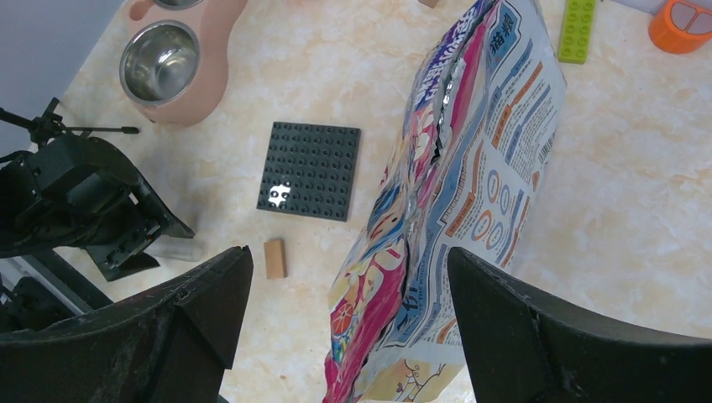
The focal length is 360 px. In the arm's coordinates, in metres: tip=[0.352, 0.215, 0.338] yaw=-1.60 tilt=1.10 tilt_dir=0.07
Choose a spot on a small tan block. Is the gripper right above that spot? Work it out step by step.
Small tan block: at (275, 259)
Spot straight below the gripper: (369, 262)
Offset right in the picture: about -0.164 m
Offset up in the picture: about 0.019 m
Picture right, in the arm's axes = (cos(yaw), sin(yaw)) = (cos(-1.60), sin(-1.60)) = (-0.029, -1.000)
Picture up, in the arm's axes = (-sin(yaw), cos(yaw)) = (1.000, -0.029)
Move = offset right * picture right + offset up * picture up = -0.164 * (-0.029, -1.000) + 0.019 * (1.000, -0.029) = (0.024, 0.163) m
Target = tip + move = (0.352, 0.215) + (0.024, 0.163) = (0.376, 0.378) m
Distance to move = sqrt(0.024^2 + 0.163^2) = 0.165 m
Lined up (within 0.02 m)? 0.165 >= 0.02, so no
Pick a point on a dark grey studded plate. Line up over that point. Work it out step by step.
Dark grey studded plate: at (310, 164)
Spot straight below the gripper: (369, 262)
Offset right in the picture: about -0.117 m
Offset up in the picture: about 0.148 m
Picture right, in the arm's axes = (cos(yaw), sin(yaw)) = (cos(-1.60), sin(-1.60)) = (-0.029, -1.000)
Picture up, in the arm's axes = (-sin(yaw), cos(yaw)) = (1.000, -0.029)
Move = offset right * picture right + offset up * picture up = -0.117 * (-0.029, -1.000) + 0.148 * (1.000, -0.029) = (0.151, 0.113) m
Target = tip + move = (0.352, 0.215) + (0.151, 0.113) = (0.503, 0.328) m
Distance to move = sqrt(0.151^2 + 0.113^2) = 0.189 m
Lined up already (within 0.02 m)? 0.189 >= 0.02, so no
